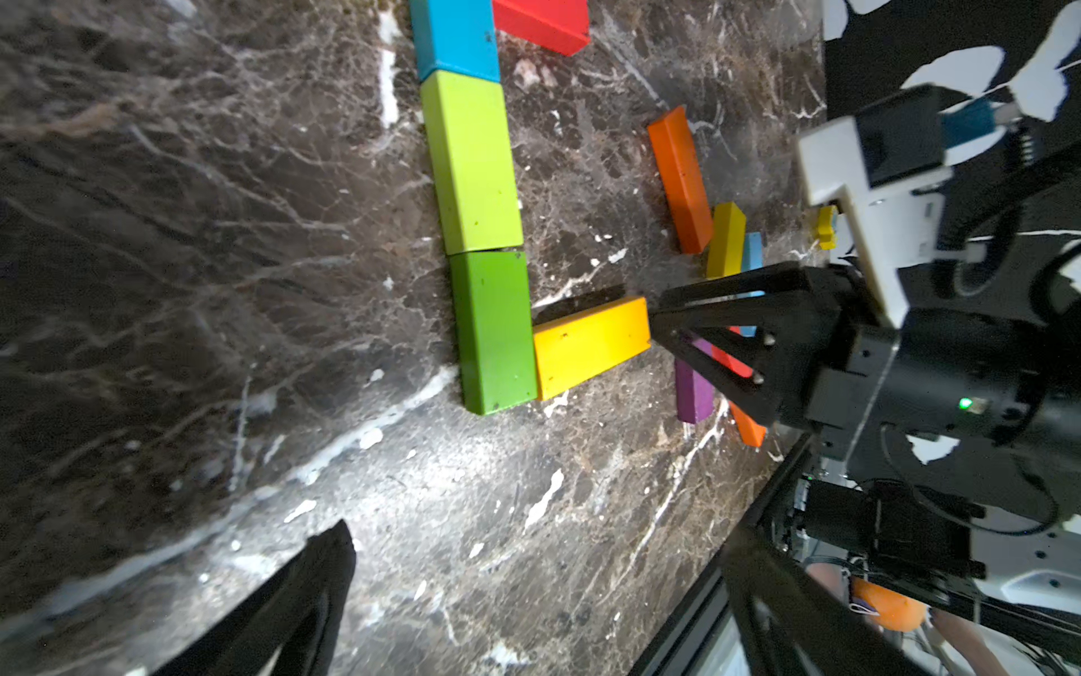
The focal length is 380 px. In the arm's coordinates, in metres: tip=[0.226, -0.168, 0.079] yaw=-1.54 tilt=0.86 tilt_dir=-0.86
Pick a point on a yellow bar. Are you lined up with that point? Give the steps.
Yellow bar: pixel (594, 339)
Spot straight below the gripper: (414, 473)
Gap right in the picture ≈ 0.087 m
Gap up in the picture ≈ 0.047 m
Picture right, in the arm's axes = (cos(yaw), sin(yaw)) = (cos(-1.54), sin(-1.54)) = (0.031, -1.000)
Picture up, in the arm's axes = (-sin(yaw), cos(yaw)) = (1.000, 0.031)
Move = gap right · picture right + gap up · picture up = 0.087 · (0.031, -1.000) + 0.047 · (1.000, 0.031) = (0.050, -0.086) m
Target = tip + move = (0.226, -0.168) + (0.050, -0.086) = (0.276, -0.254) m
Distance to move = √(0.050² + (-0.086)²) = 0.099 m
Lined up (within 0.02 m)? 0.099 ≥ 0.02, so no
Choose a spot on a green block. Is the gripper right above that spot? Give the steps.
Green block: pixel (463, 104)
Spot straight below the gripper: (414, 473)
Gap right in the picture ≈ 0.011 m
Gap up in the picture ≈ 0.130 m
Picture right, in the arm's axes = (cos(yaw), sin(yaw)) = (cos(-1.54), sin(-1.54)) = (0.031, -1.000)
Picture up, in the arm's axes = (-sin(yaw), cos(yaw)) = (1.000, 0.031)
Move = gap right · picture right + gap up · picture up = 0.011 · (0.031, -1.000) + 0.130 · (1.000, 0.031) = (0.130, -0.007) m
Target = tip + move = (0.226, -0.168) + (0.130, -0.007) = (0.356, -0.175) m
Distance to move = √(0.130² + (-0.007)²) = 0.130 m
Lined up (within 0.02 m)? 0.130 ≥ 0.02, so no
